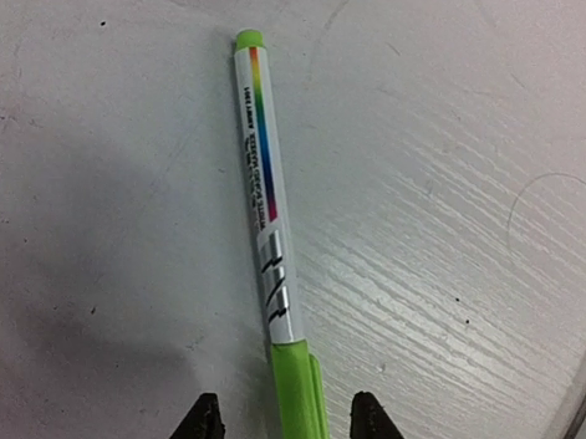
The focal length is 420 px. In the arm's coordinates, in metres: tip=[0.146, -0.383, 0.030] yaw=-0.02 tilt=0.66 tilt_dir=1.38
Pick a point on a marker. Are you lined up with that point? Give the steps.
Marker: at (297, 374)
Going straight down, the gripper lands at: (281, 382)
Offset right in the image ~ 0.005 m
Offset up in the image ~ 0.002 m
Image right, in the arm's axes = (cos(yaw), sin(yaw)) = (cos(-0.02), sin(-0.02)) = (1.000, -0.020)
Image up, in the arm's axes = (-sin(yaw), cos(yaw)) = (0.020, 1.000)
Move = offset right * image right + offset up * image up = 0.005 * (1.000, -0.020) + 0.002 * (0.020, 1.000) = (0.005, 0.002) m
Goal = tip + move = (0.146, -0.383) + (0.005, 0.002) = (0.151, -0.381) m
Length of the move = sqrt(0.005**2 + 0.002**2) = 0.005 m
Lined up (within 0.02 m)? 0.005 < 0.02, so yes
